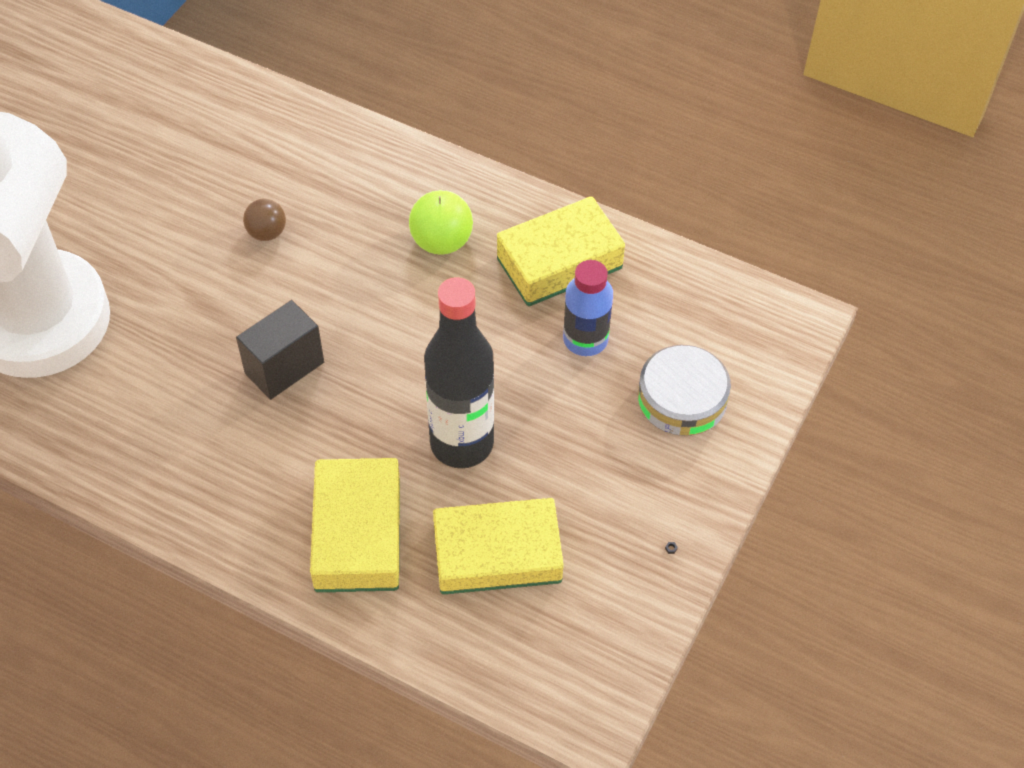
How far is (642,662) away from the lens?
131.5 cm

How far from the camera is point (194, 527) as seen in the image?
1383 millimetres

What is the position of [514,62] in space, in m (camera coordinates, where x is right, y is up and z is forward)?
(0.005, 0.581, 2.777)

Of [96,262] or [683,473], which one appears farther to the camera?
[96,262]

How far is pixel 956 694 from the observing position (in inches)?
83.39

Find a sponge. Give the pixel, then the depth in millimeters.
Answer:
(497,546), 1339 millimeters

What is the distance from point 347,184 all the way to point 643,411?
0.410 meters

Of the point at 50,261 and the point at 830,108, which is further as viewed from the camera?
the point at 830,108

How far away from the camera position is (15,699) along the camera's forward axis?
2102mm

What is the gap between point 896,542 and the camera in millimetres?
2247

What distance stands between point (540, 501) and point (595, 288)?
204 millimetres

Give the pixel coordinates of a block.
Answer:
[280,349]

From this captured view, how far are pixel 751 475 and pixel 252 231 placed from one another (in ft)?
1.802

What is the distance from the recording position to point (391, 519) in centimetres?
134.6

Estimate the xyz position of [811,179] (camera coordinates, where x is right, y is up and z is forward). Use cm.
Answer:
(51.3, 35.0, 263.0)

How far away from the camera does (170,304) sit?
151.9 centimetres

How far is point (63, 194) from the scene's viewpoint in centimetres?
159.6

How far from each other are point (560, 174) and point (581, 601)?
1.398 m

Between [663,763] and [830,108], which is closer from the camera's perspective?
[663,763]
